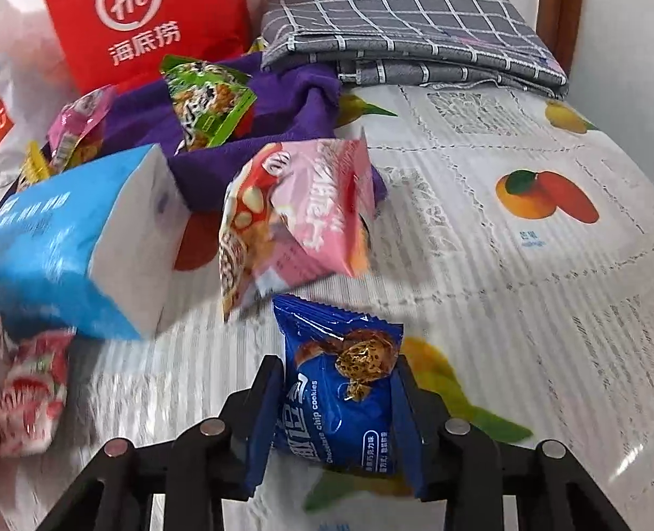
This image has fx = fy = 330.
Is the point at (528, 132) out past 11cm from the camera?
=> Yes
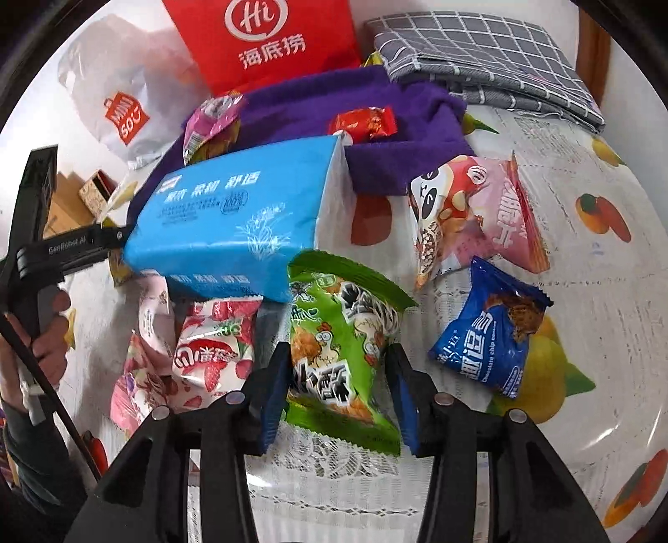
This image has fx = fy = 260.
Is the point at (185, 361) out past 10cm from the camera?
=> Yes
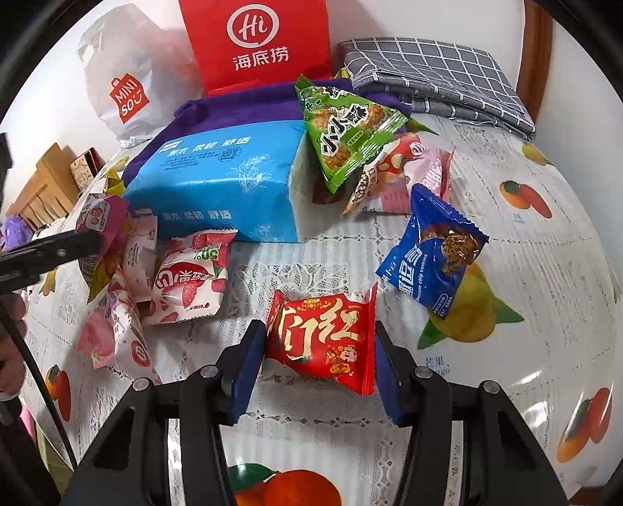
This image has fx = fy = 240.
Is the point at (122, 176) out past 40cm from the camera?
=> No
